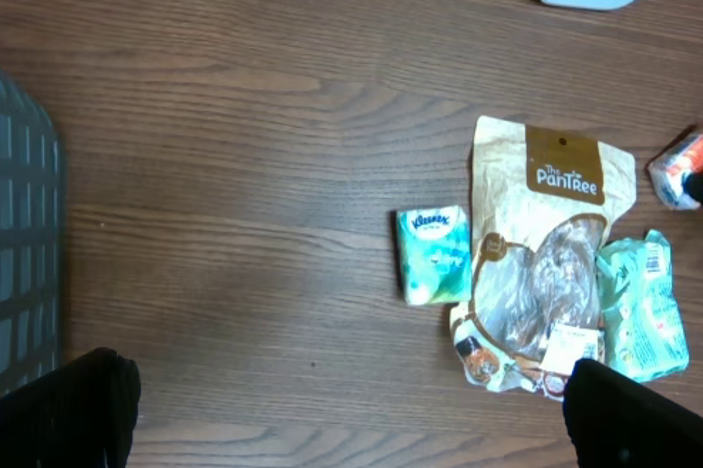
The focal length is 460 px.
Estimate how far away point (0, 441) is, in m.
0.06
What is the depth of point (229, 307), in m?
0.37
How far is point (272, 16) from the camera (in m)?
0.38
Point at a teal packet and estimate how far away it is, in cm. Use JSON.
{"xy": [646, 337], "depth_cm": 39.0}
